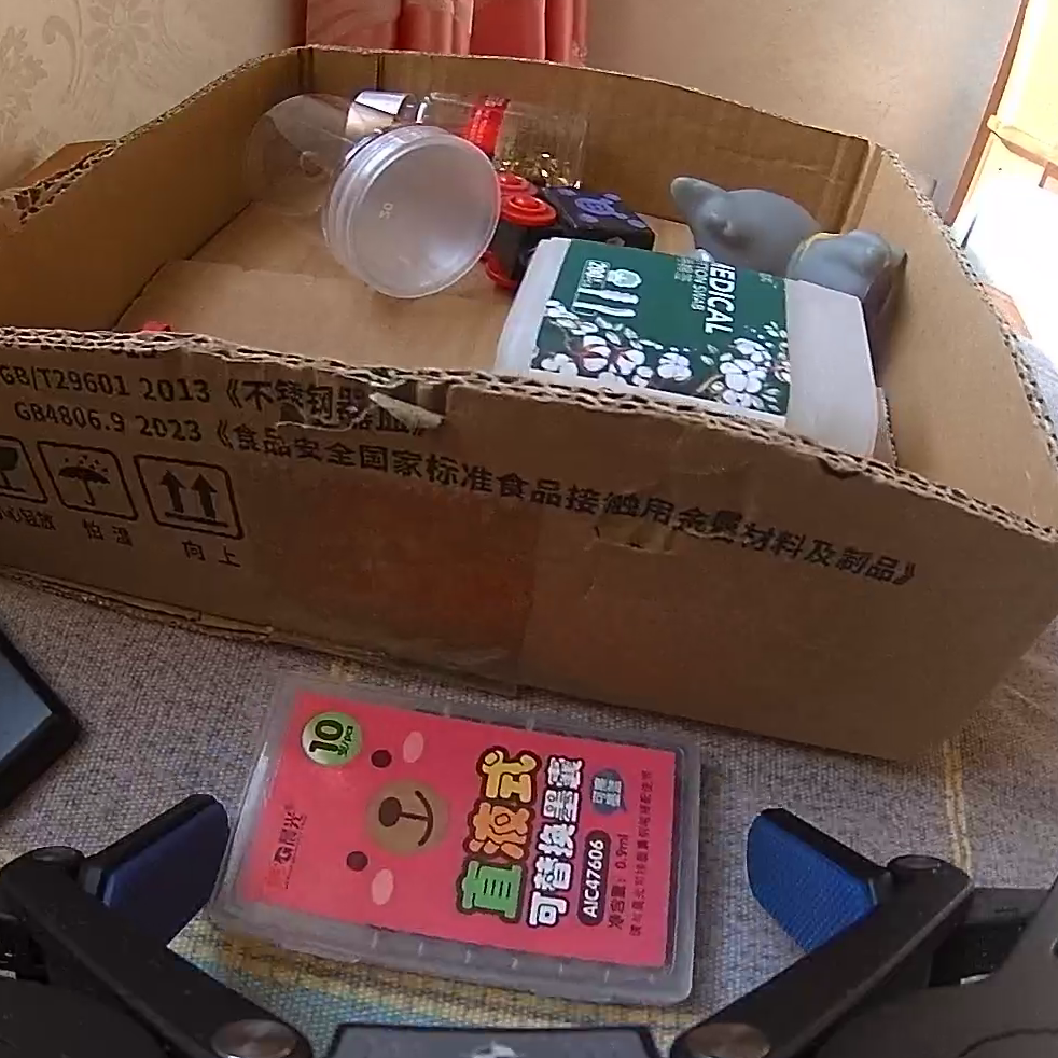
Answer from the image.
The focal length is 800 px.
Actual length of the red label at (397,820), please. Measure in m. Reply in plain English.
That's around 0.083 meters.
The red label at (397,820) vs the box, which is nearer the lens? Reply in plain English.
The box is nearer the lens.
